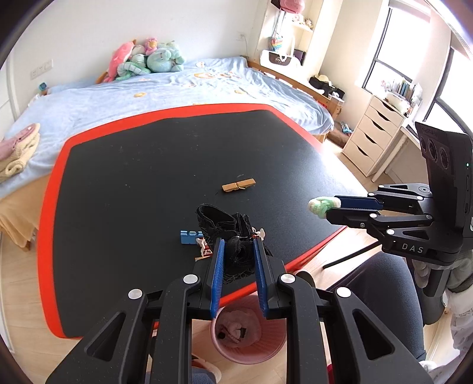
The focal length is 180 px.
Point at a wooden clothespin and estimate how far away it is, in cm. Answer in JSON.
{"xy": [247, 183], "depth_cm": 31.8}
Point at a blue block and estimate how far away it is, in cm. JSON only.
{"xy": [188, 236], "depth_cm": 23.1}
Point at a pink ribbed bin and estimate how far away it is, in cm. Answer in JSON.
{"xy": [271, 341], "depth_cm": 41.3}
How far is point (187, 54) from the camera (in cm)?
113.9
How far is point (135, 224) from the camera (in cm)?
24.0
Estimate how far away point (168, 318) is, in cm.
5.3
